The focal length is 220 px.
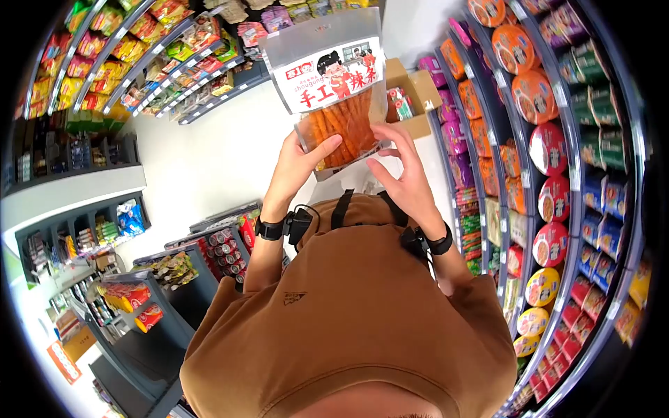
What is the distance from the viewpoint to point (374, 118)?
0.317 meters

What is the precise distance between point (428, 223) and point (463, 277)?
16.2 cm

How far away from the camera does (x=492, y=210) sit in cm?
90.4

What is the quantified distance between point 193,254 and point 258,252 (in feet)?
2.279

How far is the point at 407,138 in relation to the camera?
293 millimetres

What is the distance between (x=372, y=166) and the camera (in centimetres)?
30.5

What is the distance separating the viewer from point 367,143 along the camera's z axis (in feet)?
1.120

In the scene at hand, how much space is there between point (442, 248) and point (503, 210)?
0.810 metres

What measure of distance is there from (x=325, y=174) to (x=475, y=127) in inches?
38.64

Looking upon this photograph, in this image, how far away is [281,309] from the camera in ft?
0.802

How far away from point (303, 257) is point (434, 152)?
1.426 meters

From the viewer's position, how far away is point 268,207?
329mm

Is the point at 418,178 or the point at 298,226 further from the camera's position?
the point at 298,226

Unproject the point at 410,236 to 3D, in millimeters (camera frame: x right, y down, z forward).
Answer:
(141, 49, 359)

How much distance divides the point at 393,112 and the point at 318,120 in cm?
109.6

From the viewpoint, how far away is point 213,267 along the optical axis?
122.3 centimetres

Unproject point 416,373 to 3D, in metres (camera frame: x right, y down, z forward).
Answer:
(0.082, 0.157, 0.148)

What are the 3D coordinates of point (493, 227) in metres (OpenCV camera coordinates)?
(0.888, 0.102, 0.929)

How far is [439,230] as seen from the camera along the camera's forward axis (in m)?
0.321
